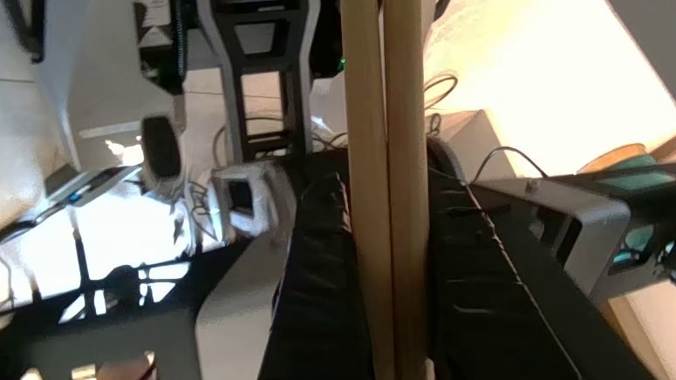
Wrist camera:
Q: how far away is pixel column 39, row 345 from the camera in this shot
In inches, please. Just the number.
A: 12.7
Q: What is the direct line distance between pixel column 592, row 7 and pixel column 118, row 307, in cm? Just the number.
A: 131.7
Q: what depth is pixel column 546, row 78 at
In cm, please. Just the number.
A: 152.6
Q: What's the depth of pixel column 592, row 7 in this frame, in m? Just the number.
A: 1.327
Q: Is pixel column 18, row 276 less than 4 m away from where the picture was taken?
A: yes
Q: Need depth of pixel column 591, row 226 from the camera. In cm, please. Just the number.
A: 44.4
